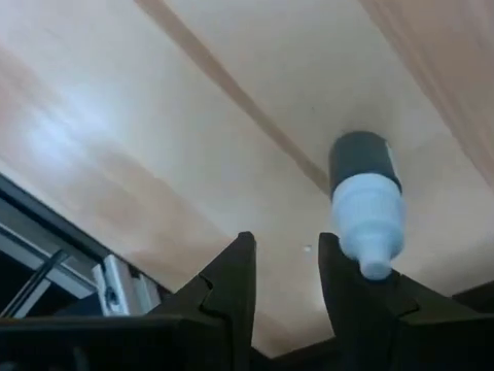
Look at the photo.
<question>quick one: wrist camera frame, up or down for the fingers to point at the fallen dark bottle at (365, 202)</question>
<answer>up</answer>
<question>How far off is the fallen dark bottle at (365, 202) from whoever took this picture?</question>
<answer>0.08 m</answer>
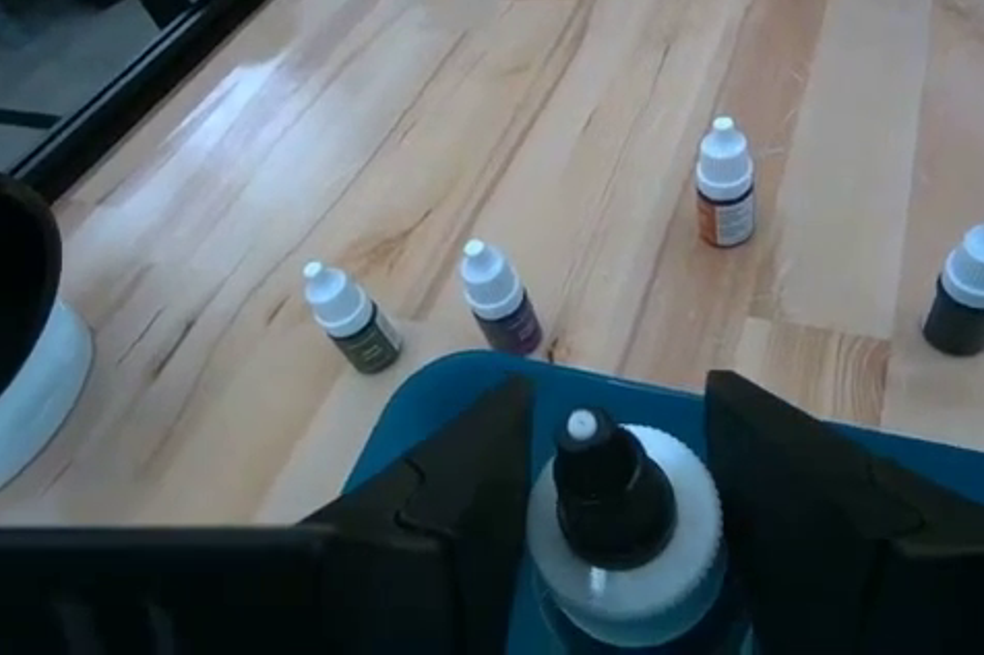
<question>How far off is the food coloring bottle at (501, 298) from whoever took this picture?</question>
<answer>0.21 m</answer>
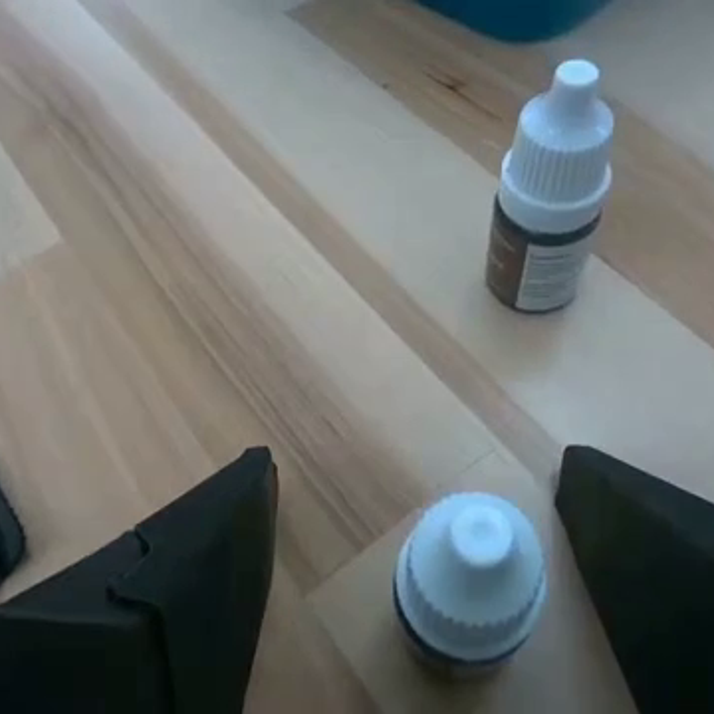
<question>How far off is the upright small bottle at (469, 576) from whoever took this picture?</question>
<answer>0.07 m</answer>
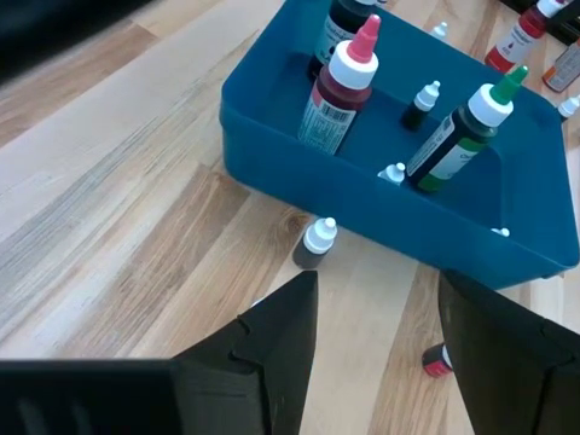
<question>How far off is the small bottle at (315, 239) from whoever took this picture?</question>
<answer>0.24 m</answer>
